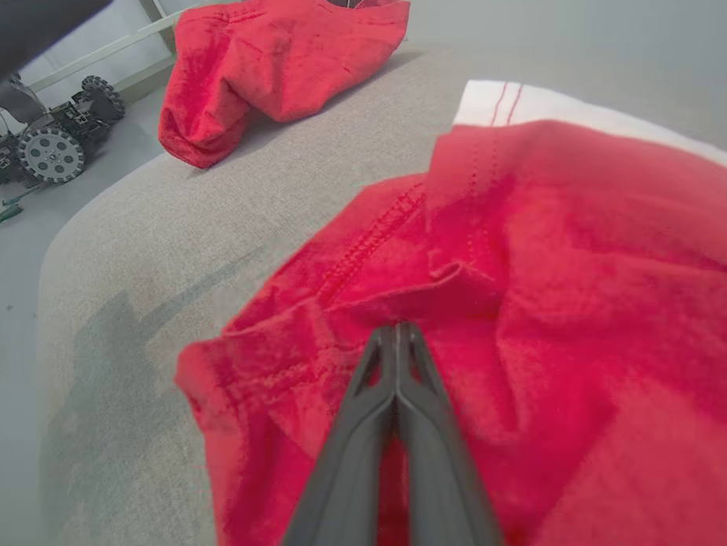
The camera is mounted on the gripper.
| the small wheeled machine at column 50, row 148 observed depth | 1.68 m |
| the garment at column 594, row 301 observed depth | 0.08 m |
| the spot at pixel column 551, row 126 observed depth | 0.10 m |
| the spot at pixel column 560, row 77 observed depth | 0.28 m |
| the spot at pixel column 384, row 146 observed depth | 0.27 m |
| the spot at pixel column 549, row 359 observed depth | 0.08 m |
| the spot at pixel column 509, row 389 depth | 0.08 m |
